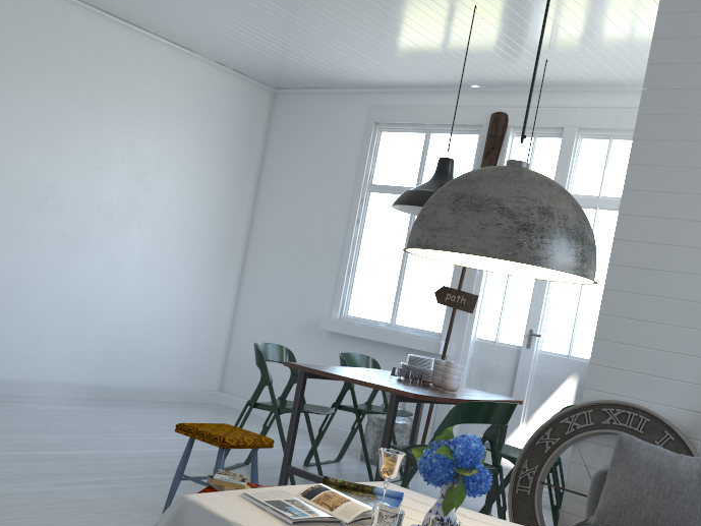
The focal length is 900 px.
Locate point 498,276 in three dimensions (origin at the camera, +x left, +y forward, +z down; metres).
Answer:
(-1.38, 8.48, 0.13)

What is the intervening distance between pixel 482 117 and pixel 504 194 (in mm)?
6332

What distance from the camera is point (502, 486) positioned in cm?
556

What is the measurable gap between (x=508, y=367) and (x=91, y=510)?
175 inches

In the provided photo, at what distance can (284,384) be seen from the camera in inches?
384

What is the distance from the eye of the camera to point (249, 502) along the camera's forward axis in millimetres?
2812

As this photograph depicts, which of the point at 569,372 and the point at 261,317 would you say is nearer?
the point at 569,372

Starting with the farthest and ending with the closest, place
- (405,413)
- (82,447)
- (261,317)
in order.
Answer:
(261,317) → (405,413) → (82,447)

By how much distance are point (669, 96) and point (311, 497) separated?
3.50m

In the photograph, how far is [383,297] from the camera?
30.3 feet

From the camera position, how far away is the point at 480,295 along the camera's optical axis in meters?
8.52

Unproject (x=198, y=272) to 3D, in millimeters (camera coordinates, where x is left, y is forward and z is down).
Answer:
(1665, 9876, 102)

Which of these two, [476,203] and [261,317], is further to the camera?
[261,317]

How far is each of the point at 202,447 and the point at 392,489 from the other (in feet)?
13.9

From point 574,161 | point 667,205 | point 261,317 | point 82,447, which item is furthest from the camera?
point 261,317

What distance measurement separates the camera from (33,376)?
27.4 feet

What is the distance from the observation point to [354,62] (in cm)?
876

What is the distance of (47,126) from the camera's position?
8228mm

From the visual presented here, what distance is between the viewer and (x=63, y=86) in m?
8.31

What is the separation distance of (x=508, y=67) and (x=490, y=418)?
3837 mm

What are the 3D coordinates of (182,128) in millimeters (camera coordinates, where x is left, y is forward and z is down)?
(1753, 9481, -1396)

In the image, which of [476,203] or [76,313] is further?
[76,313]

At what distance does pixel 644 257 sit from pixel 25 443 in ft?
14.2
